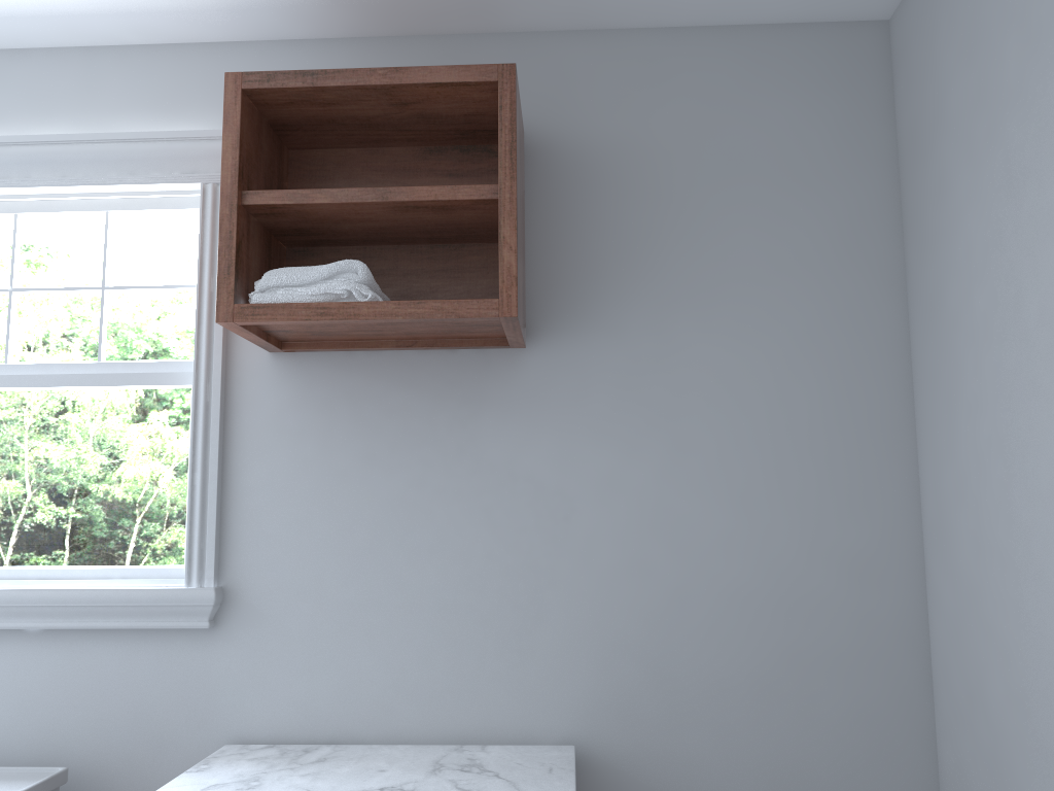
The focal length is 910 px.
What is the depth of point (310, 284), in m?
2.043
